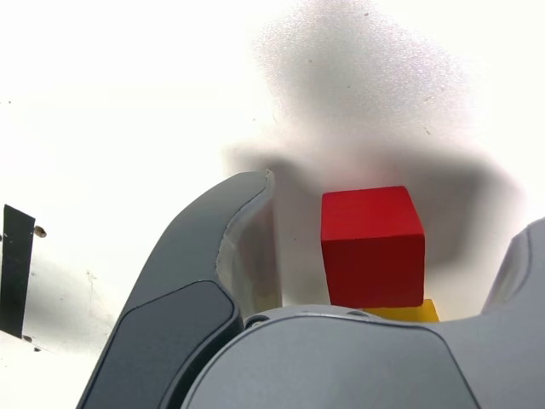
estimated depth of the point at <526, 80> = 12.7 cm
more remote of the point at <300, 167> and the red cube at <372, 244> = the point at <300, 167>
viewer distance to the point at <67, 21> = 14.3 cm
